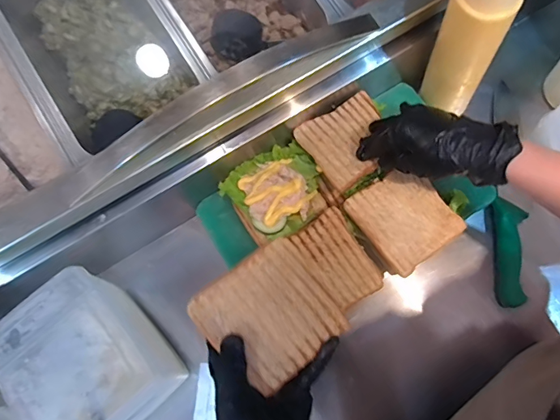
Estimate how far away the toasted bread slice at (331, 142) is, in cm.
50.9
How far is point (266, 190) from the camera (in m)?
0.49
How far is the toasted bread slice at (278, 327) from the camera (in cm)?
36.6
